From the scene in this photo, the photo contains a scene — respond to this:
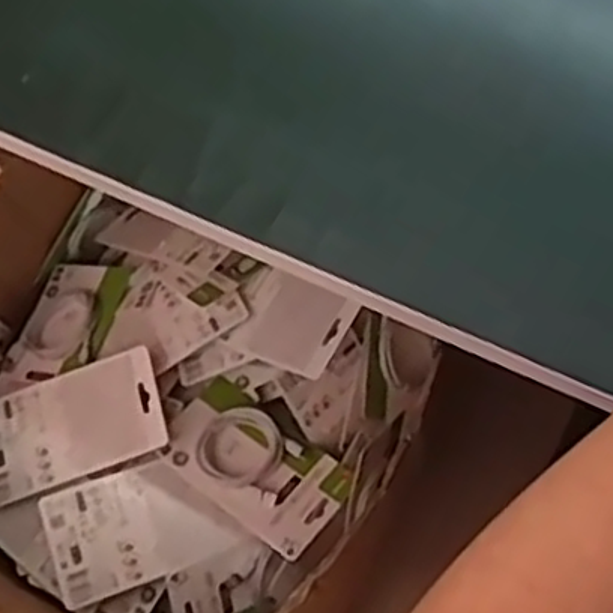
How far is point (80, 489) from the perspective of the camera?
34.94 inches

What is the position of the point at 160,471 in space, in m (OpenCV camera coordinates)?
(-0.133, 0.150, 0.895)

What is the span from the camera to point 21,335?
3.269 ft

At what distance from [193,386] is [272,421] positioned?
8.8 cm

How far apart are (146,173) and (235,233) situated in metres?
0.055

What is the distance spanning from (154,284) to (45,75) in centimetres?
45.8

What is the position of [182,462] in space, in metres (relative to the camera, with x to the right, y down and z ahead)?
(-0.112, 0.142, 0.893)

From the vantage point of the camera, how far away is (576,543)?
1.061ft

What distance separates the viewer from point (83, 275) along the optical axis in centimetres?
101.4

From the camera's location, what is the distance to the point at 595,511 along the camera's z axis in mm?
325

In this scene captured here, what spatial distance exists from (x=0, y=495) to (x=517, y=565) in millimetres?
687

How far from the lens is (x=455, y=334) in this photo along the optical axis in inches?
17.98

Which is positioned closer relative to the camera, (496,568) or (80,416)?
(496,568)

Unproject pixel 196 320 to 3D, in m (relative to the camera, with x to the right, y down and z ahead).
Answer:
(-0.106, 0.013, 0.935)

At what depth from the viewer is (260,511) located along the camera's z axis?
872mm

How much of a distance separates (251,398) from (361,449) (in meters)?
0.121

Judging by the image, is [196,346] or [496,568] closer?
[496,568]

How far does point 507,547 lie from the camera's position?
0.332m

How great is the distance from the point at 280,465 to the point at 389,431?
10.9 cm

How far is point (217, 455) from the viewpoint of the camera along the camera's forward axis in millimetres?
908
